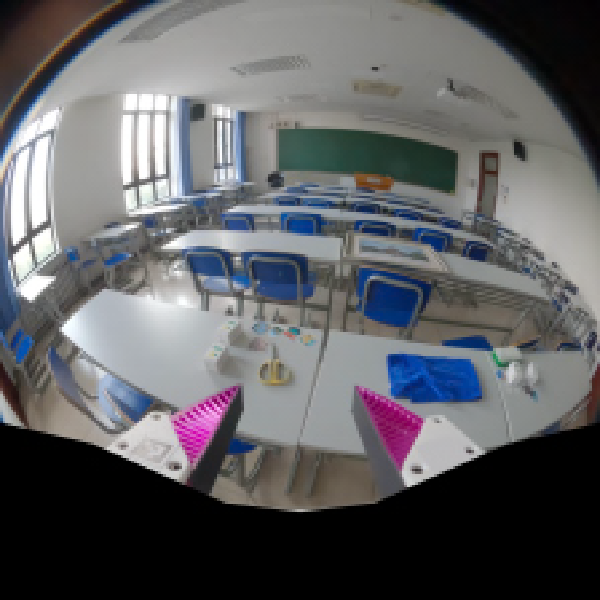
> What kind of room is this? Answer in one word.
Classroom
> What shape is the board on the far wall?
It is a long, wide rectangle.
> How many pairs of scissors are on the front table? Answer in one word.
One
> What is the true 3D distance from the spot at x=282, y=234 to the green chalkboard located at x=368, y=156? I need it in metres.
~5.78 m
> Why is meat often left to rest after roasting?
So it keeps its juices
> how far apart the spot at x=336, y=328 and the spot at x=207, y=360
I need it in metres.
About 1.49 m.
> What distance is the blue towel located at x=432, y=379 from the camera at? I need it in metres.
I'd estimate 0.54 m.
